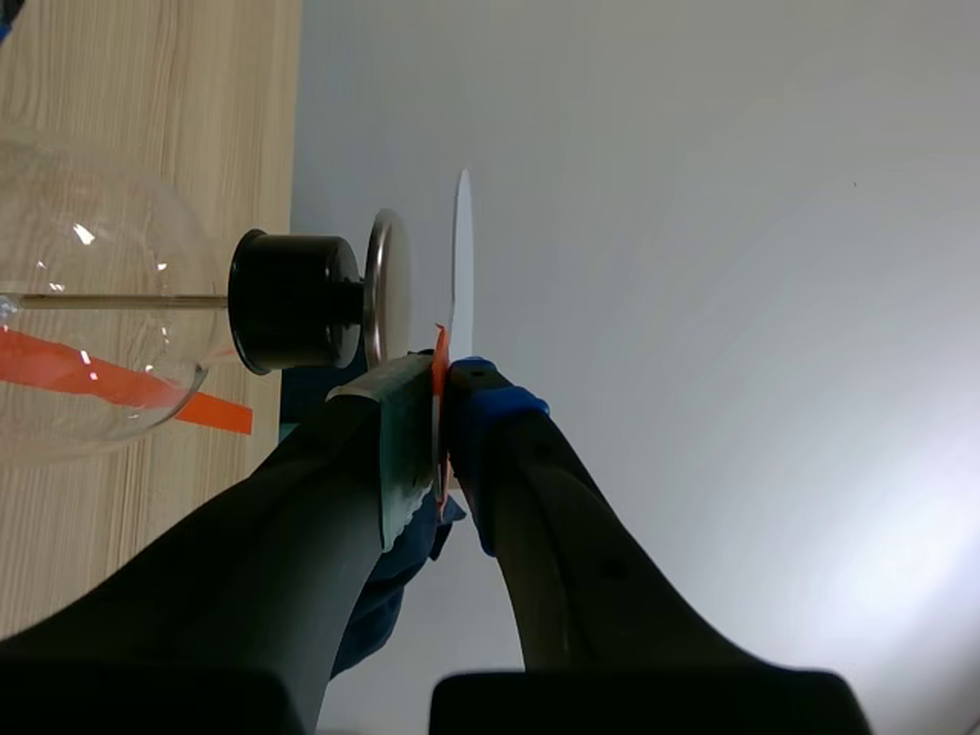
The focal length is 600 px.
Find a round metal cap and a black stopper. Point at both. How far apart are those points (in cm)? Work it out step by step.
Round metal cap: pixel (389, 259), depth ~ 15.4 cm
Black stopper: pixel (294, 284), depth ~ 15.0 cm
Gap in the image plane ~ 2.4 cm
Depth gap = 15.4 - 15.0 = 0.4 cm
Distance = sqrt(gap in the image plane**2 + depth gap**2) = sqrt(2.4**2 + 0.4**2) = 2.4 cm
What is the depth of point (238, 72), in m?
0.436
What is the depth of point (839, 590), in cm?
143.6
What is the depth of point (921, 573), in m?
1.401
